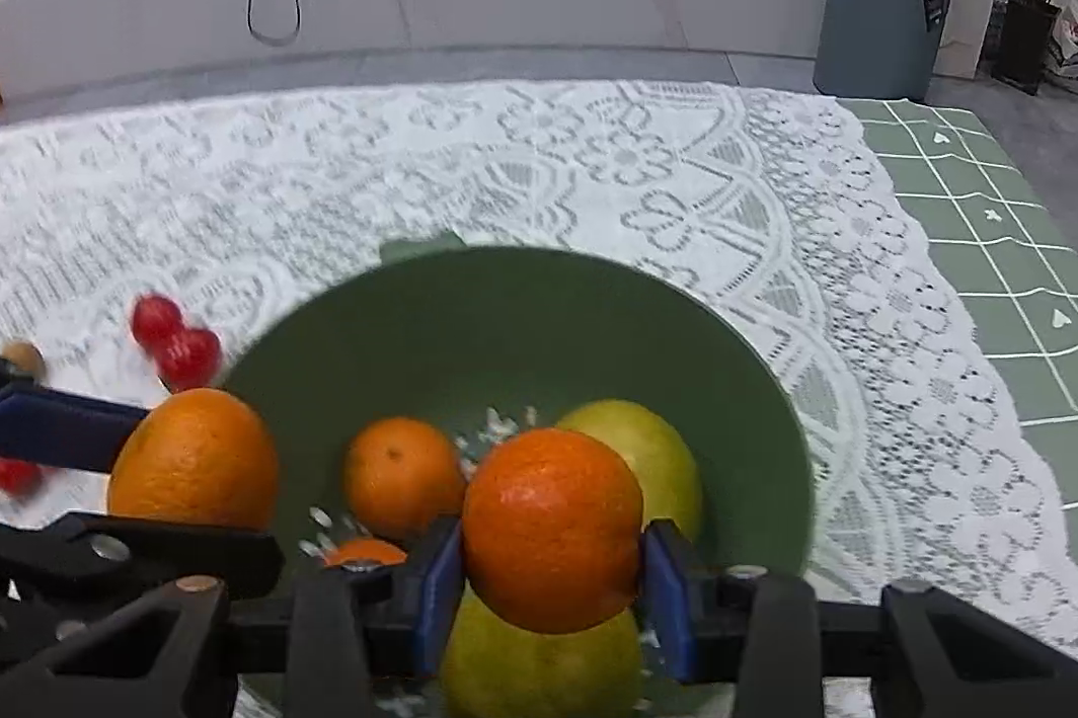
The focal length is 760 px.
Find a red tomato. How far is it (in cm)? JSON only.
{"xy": [187, 362], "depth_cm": 33.7}
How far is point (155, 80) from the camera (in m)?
1.559
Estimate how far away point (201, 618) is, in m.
0.080
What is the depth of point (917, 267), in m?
0.411
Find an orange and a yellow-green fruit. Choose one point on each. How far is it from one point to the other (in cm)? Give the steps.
Orange: at (553, 503), depth ≈ 13.3 cm
Yellow-green fruit: at (648, 444), depth ≈ 24.9 cm
Gap across the image ≈ 3.1 cm
Depth gap = 24.9 - 13.3 = 11.6 cm
Straight-line distance = √(gap across the image² + depth gap²) = √(3.1² + 11.6²) = 12.0 cm
